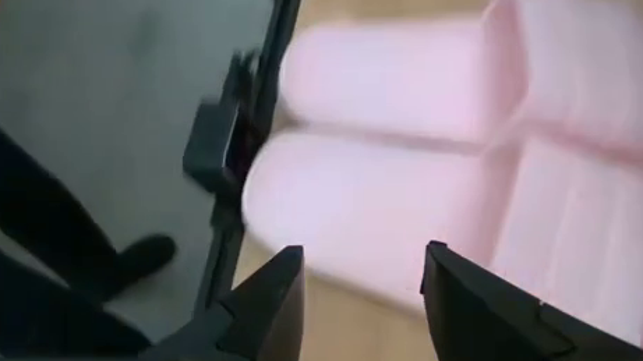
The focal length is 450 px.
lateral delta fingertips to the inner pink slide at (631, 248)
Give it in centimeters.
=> Right 12.3 cm
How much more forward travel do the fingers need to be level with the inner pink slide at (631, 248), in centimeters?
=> 7.4 cm
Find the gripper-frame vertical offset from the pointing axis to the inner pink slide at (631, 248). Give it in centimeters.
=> Down 3.6 cm
